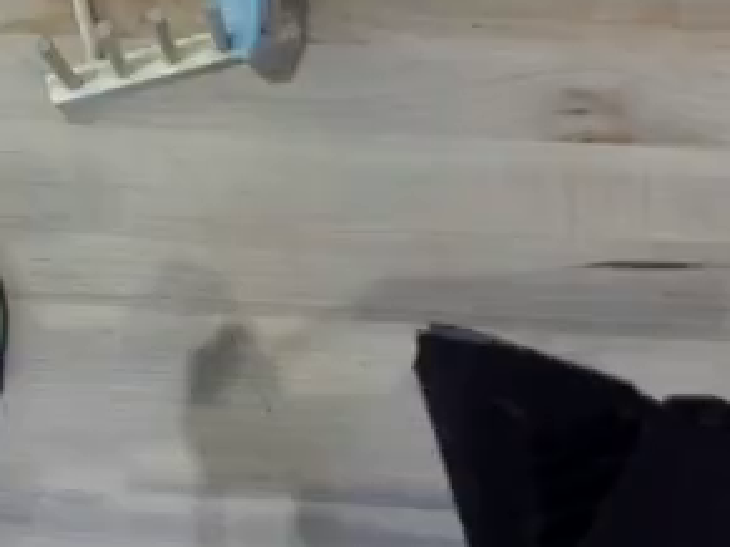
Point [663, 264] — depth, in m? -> Depth: 0.464 m.
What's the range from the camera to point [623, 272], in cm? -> 46.2 cm or so.
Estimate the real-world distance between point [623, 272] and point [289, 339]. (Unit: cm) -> It comes to 16.0 cm.
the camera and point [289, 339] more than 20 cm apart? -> Yes
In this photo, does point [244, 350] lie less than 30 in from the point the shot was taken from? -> Yes
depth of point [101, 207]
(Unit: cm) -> The camera is 44.4 cm from point [101, 207].
